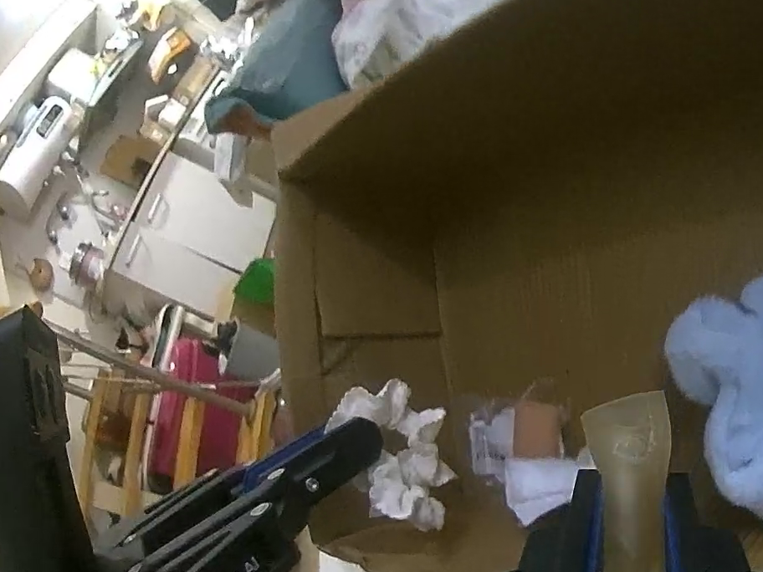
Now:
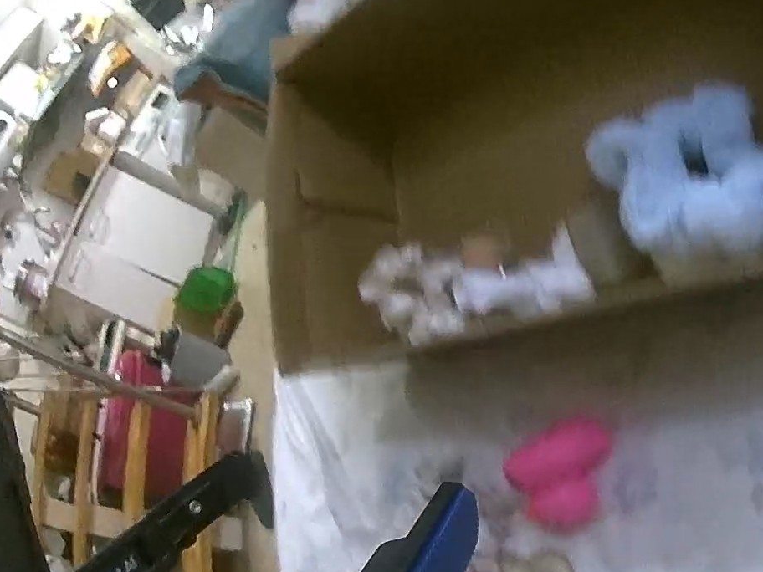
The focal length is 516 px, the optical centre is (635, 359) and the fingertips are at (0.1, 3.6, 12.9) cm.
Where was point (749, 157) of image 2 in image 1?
out of view
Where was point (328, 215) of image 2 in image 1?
[357, 345]
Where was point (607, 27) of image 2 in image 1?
[697, 129]
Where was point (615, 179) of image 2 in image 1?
[701, 395]
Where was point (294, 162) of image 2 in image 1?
[311, 282]
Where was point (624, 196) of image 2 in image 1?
[711, 427]
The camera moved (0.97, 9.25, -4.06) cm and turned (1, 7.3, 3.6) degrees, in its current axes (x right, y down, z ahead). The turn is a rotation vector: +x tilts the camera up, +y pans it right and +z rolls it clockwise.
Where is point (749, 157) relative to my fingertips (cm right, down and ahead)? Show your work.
In image 1: out of view, so can't triangulate
Estimated depth ≈ 18.8 cm
Right of the camera ≈ 4.5 cm
Down from the camera ≈ -7.9 cm
Offset = (right, down, depth) − fingertips = (4.5, -7.9, 18.8) − (0.1, 3.6, 12.9) = (4.4, -11.5, 5.9) cm
Between the fingers? no
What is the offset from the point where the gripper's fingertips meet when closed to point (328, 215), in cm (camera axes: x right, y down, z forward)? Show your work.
In image 1: (357, 345)
Lens distortion: too large to triangulate
Estimated depth ≈ 25.4 cm
Right of the camera ≈ -17.9 cm
Down from the camera ≈ -8.4 cm
Offset = (right, down, depth) − fingertips = (-17.9, -8.4, 25.4) − (0.1, 3.6, 12.9) = (-18.0, -12.0, 12.5) cm
Between the fingers? no
